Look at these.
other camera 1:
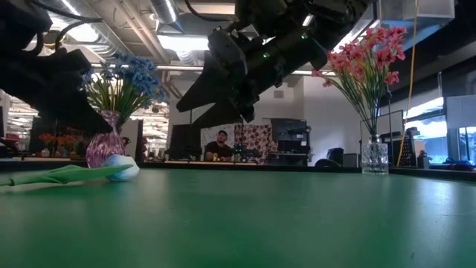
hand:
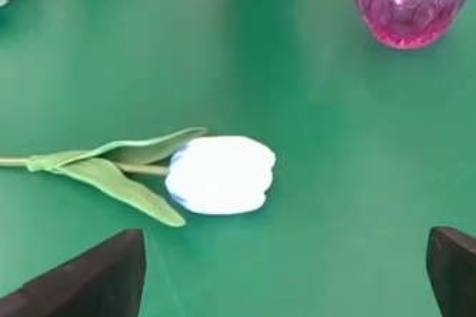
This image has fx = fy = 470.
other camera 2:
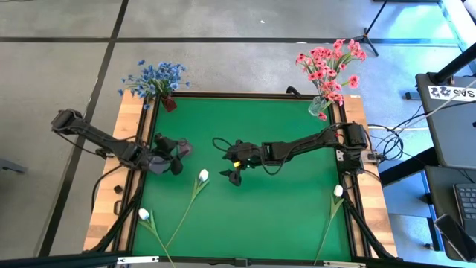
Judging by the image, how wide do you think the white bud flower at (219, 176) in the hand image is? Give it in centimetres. 4.9
